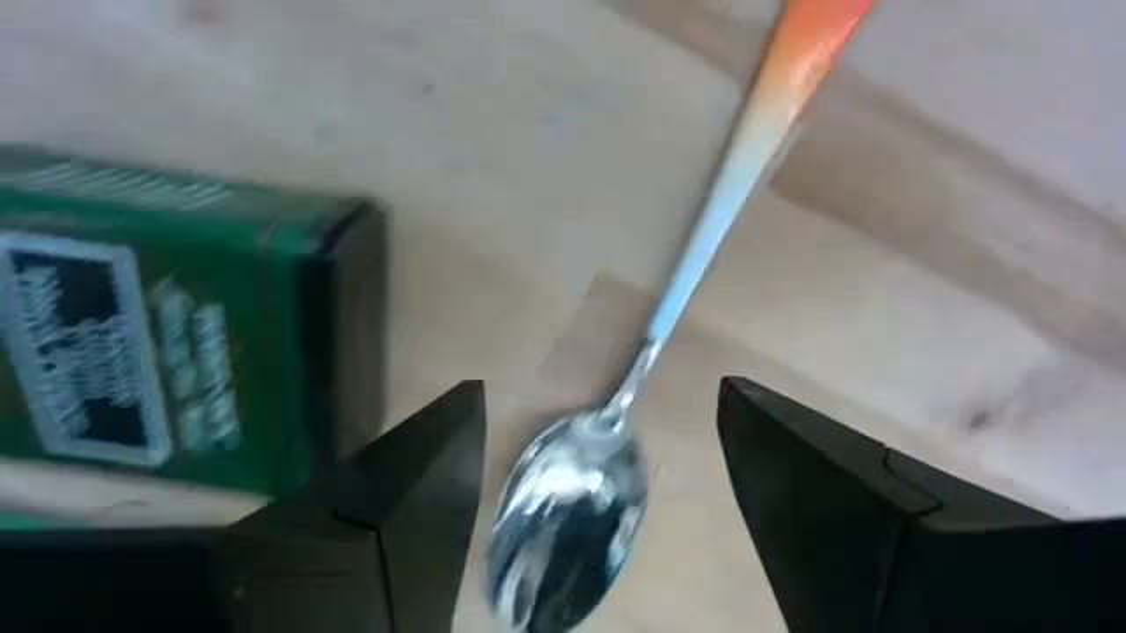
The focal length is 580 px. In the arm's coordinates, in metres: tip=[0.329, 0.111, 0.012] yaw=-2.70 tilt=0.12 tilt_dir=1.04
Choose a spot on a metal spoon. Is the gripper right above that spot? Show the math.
Metal spoon: pixel (678, 299)
Spot straight below the gripper: (617, 358)
Error right in the image ~ 0.011 m
Error up in the image ~ 0.015 m
Image right, in the arm's axes = (cos(yaw), sin(yaw)) = (cos(-2.70), sin(-2.70)) = (-0.904, -0.427)
Image up, in the arm's axes = (-sin(yaw), cos(yaw)) = (0.427, -0.904)
Move = error right * image right + error up * image up = 0.011 * (-0.904, -0.427) + 0.015 * (0.427, -0.904) = (-0.004, -0.018) m
Goal = tip + move = (0.329, 0.111) + (-0.004, -0.018) = (0.325, 0.093) m
Length of the move = sqrt((-0.004)**2 + (-0.018)**2) = 0.018 m
Lined up (within 0.02 m)? 0.018 < 0.02, so yes
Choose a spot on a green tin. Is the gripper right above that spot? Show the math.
Green tin: pixel (160, 359)
Spot straight below the gripper: (617, 358)
Error right in the image ~ -0.079 m
Error up in the image ~ 0.013 m
Image right, in the arm's axes = (cos(yaw), sin(yaw)) = (cos(-2.70), sin(-2.70)) = (-0.904, -0.427)
Image up, in the arm's axes = (-sin(yaw), cos(yaw)) = (0.427, -0.904)
Move = error right * image right + error up * image up = -0.079 * (-0.904, -0.427) + 0.013 * (0.427, -0.904) = (0.077, 0.022) m
Goal = tip + move = (0.329, 0.111) + (0.077, 0.022) = (0.406, 0.133) m
Length of the move = sqrt(0.077**2 + 0.022**2) = 0.080 m
Lined up (within 0.02 m)? 0.080 >= 0.02, so no
